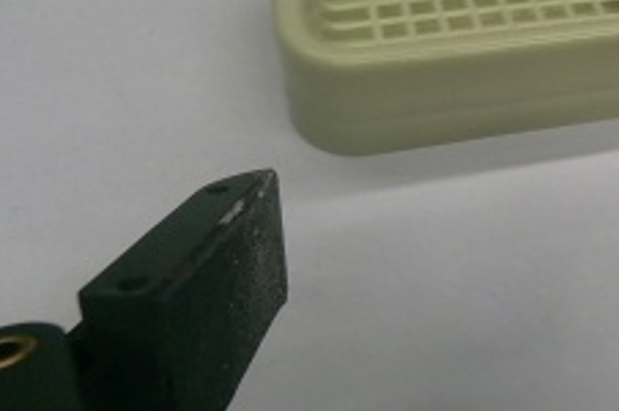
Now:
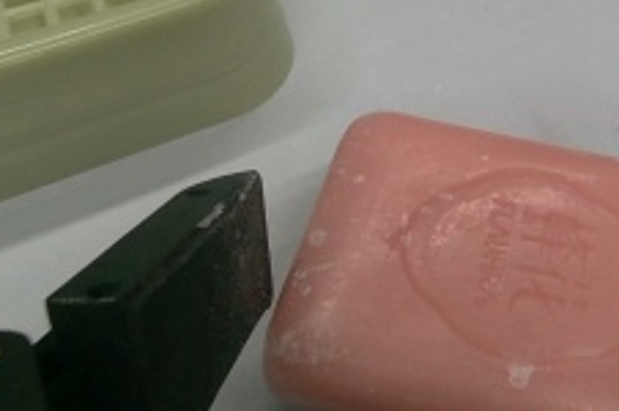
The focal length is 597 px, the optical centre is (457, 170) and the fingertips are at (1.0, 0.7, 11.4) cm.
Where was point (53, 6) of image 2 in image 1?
[539, 8]
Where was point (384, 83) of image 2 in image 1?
out of view
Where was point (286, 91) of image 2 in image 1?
out of view
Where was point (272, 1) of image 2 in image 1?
out of view
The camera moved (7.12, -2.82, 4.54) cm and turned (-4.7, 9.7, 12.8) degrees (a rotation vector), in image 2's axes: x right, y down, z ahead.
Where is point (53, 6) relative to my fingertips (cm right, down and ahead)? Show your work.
Same point in image 1: (539, 8)
Lens distortion: small
With the camera's turn undone = (539, 8) rotated by (4.7, -9.7, -12.8) degrees = (395, -48)
Parallax in x = 395 - 53 = 342 px
Pixels from centre = 395 - 457 = -62 px
Depth = (focal length * move right - pixels from centre * move ahead) / parallax = (597 * 7.12 - (-62) * 4.54) / 342 = (4250.64 - (-281.48)) / 342 = 4532.12 / 342 = 13.3 cm
Right of the camera: about -9.2 cm
Down from the camera: about -3.7 cm
Offset = (right, down, depth) - fingertips = (-9.2, -3.7, 13.3) - (1.0, 0.7, 11.4) = (-10.2, -4.4, 1.9) cm
Would closing now pinch that exact spot? no
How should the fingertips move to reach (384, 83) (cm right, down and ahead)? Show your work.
Same point in image 1: out of view, so can't triangulate
Depth by eye: about 14.8 cm
Right of the camera = (x - centre x) * depth / focal length = (384 - 457) * 14.8 / 597 = -1.8 cm
Down from the camera = (y - centre y) * depth / focal length = (83 - 170) * 14.8 / 597 = -2.2 cm
Offset = (right, down, depth) - fingertips = (-1.8, -2.2, 14.8) - (1.0, 0.7, 11.4) = (-2.8, -2.9, 3.4) cm
Would closing now pinch that exact spot? no
